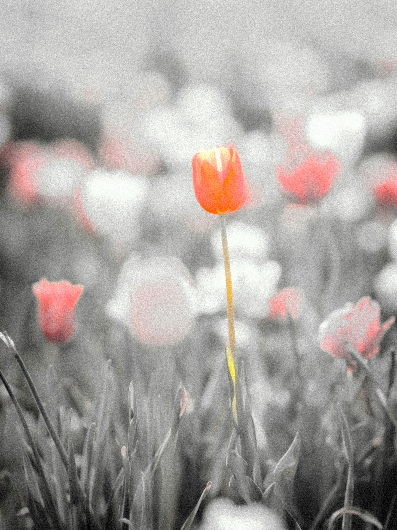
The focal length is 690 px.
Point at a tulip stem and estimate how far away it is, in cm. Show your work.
Location: (228, 288)
Edges: (222, 213), (236, 368)
Size in the image = sqrt((236 - 222)**2 + (368 - 213)**2) = 156 px
True size ~ 14.4 cm
Distance from the camera = focal length * true size / size in the image = 690 * 14.4 / 156 = 63.7 cm
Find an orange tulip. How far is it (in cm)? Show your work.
Location: (218, 179)
Edges: (213, 149), (224, 213)
Size in the image = sqrt((224 - 213)**2 + (213 - 149)**2) = 65 px
True size ~ 6.1 cm
Distance from the camera = focal length * true size / size in the image = 690 * 6.1 / 65 = 64.8 cm
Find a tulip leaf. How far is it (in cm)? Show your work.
Location: (72, 468)
Edges: (70, 409), (74, 505)
Size in the image = sqrt((74 - 70)**2 + (505 - 409)**2) = 96 px
True size ~ 8.8 cm
Distance from the camera = focal length * true size / size in the image = 690 * 8.8 / 96 = 63.3 cm
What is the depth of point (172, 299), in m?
0.77
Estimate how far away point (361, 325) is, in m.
0.69
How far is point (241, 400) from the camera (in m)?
0.63
